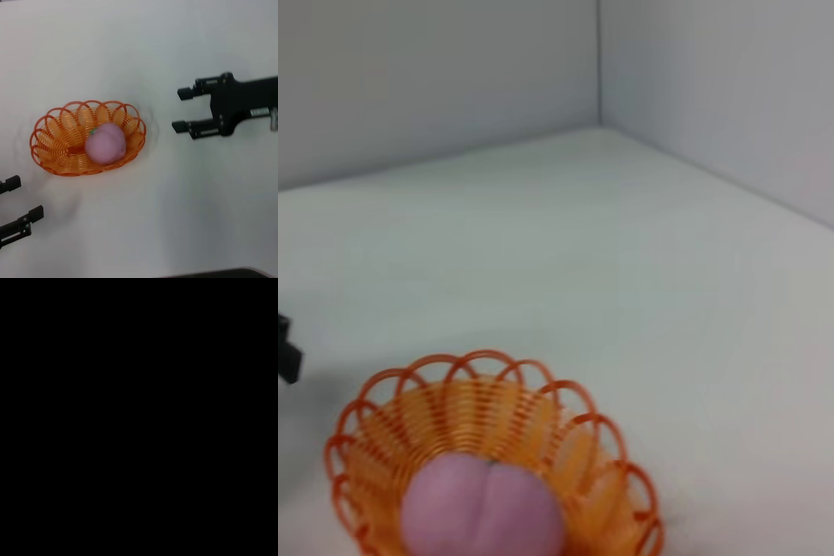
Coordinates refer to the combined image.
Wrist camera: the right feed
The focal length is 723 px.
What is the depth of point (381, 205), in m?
0.70
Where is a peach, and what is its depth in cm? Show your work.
Location: (483, 522)
Endpoints: (400, 514), (562, 514)
Span in the image = 562 - 400 = 162 px
Physical span ~ 6.2 cm
Depth = focal length * physical span / span in the image = 723 * 6.2 / 162 = 27.7 cm
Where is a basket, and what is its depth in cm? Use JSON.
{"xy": [442, 413], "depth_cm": 36.7}
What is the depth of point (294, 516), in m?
0.34
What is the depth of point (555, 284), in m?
0.52
